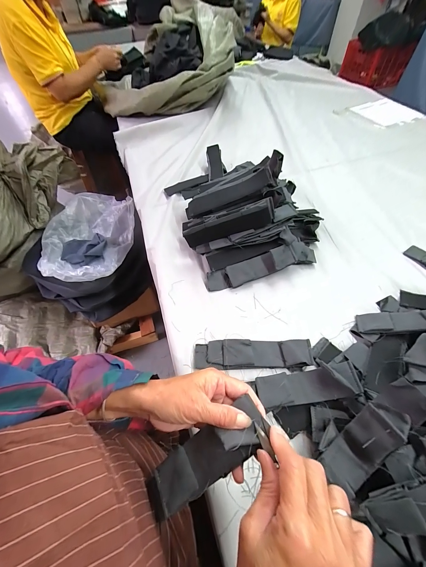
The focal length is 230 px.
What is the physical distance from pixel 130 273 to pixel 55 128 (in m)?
0.964

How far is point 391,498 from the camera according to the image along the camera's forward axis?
0.818ft

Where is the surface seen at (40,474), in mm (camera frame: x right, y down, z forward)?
(-115, 127, 153)

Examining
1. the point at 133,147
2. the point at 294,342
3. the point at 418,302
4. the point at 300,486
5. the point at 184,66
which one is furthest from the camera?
the point at 184,66

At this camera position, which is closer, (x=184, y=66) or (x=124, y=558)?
(x=124, y=558)

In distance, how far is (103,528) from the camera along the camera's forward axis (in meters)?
0.162

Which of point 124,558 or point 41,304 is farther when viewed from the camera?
point 41,304

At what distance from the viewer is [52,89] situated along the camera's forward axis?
1.001 meters

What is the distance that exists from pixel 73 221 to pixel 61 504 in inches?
39.60

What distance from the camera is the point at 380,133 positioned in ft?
3.019

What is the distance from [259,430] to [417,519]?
197mm

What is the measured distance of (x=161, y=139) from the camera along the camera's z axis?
37.39 inches

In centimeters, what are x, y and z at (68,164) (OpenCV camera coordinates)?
(-67.1, -55.1, 106.9)

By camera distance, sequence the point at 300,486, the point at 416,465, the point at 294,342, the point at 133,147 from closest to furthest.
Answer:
the point at 300,486
the point at 416,465
the point at 294,342
the point at 133,147

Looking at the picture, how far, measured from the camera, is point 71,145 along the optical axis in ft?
4.221

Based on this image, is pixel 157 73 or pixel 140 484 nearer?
pixel 140 484

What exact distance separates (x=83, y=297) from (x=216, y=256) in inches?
23.57

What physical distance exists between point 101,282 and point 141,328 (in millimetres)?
381

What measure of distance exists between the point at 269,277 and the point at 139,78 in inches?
48.53

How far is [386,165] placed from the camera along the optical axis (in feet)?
2.619

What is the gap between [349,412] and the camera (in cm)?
33.3

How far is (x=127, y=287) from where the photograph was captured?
2.855ft

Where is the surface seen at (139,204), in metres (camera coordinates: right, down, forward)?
(-0.213, -0.230, 0.667)
